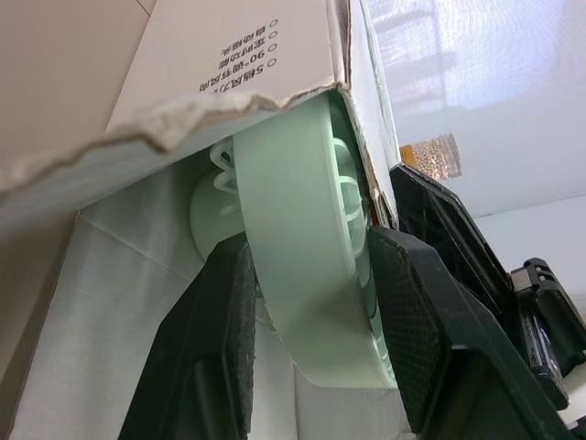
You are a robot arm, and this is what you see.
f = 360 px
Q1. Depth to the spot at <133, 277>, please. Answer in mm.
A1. Looks like 118 mm.

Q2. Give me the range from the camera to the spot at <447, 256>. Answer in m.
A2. The camera is 0.159 m from the spot at <447, 256>.

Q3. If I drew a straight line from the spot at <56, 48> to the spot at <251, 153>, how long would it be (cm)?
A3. About 7.7 cm, straight-line.

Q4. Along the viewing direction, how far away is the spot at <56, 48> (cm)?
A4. I'd estimate 11.0 cm.

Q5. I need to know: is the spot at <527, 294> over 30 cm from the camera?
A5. nope

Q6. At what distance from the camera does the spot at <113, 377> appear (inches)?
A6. The depth is 4.1 in.

